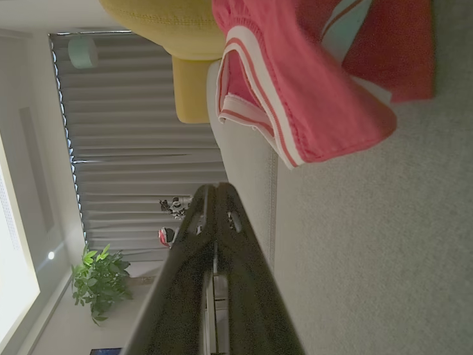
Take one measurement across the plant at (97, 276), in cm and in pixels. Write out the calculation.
Real size ~ 64.0 cm
Endpoints: (82, 258), (117, 301)
Size in pixels = sqrt((117 - 82)**2 + (301 - 258)**2) = 55 px
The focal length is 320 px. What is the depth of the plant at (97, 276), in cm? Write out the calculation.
Distance = focal length * real size / size in pixels = 320 * 64.0 / 55 = 372.4 cm
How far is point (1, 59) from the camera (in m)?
3.10
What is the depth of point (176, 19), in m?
0.55
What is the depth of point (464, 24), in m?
0.13
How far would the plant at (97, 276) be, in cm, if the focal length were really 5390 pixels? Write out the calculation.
Distance = focal length * real size / size in pixels = 5390 * 64.0 / 55 = 6272.0 cm
